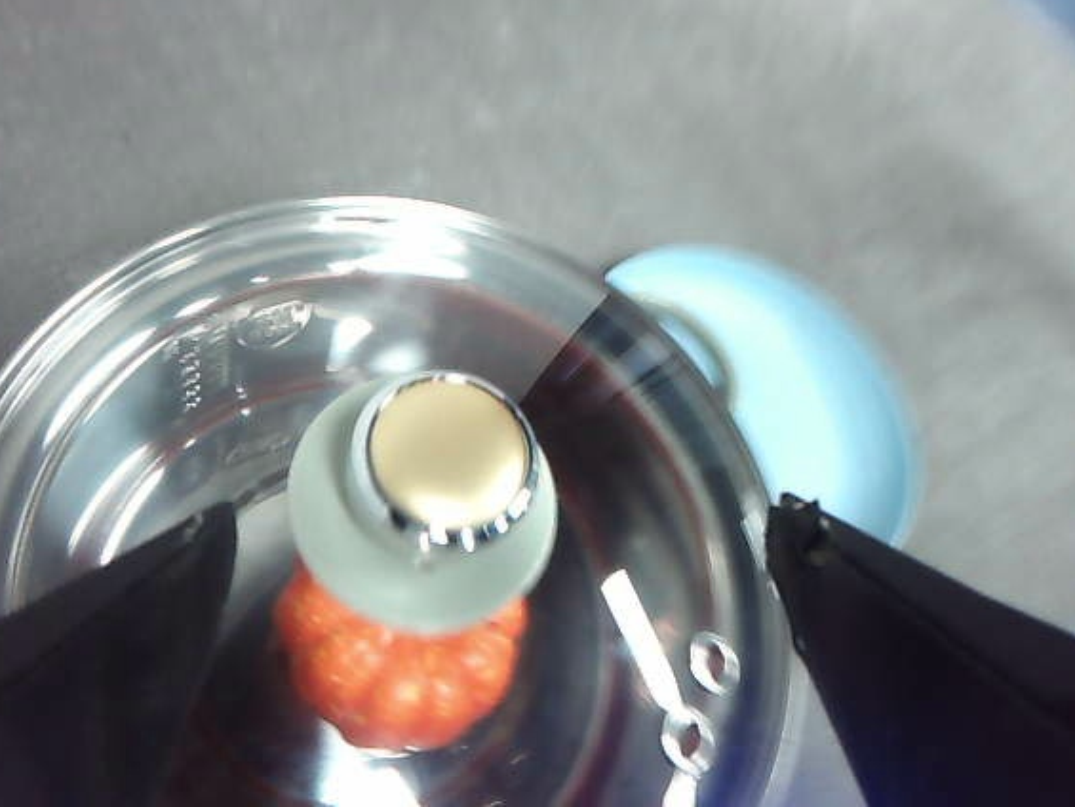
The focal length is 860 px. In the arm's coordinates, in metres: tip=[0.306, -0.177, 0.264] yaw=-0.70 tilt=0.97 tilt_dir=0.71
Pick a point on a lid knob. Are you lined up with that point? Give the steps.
Lid knob: pixel (436, 484)
Going straight down, the gripper lands at: (380, 733)
Error right in the picture: about -0.002 m
Error up in the picture: about 0.035 m
Picture right, in the arm's axes = (cos(yaw), sin(yaw)) = (cos(-0.70), sin(-0.70)) = (0.765, -0.644)
Picture up, in the arm's axes = (-sin(yaw), cos(yaw)) = (0.644, 0.765)
Move = error right * picture right + error up * picture up = -0.002 * (0.765, -0.644) + 0.035 * (0.644, 0.765) = (0.021, 0.028) m
Target = tip + move = (0.306, -0.177) + (0.021, 0.028) = (0.327, -0.149) m
Length of the move = sqrt(0.021^2 + 0.028^2) = 0.035 m
Lined up (within 0.02 m)? 0.035 >= 0.02, so no
